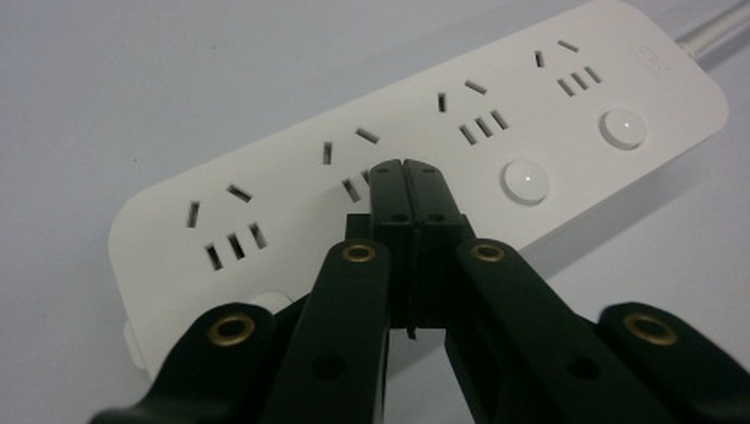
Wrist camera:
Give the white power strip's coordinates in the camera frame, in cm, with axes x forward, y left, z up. (12.8, -5.7, 3.1)
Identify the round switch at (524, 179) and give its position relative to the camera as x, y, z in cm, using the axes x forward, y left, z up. (11.7, -4.6, 1.0)
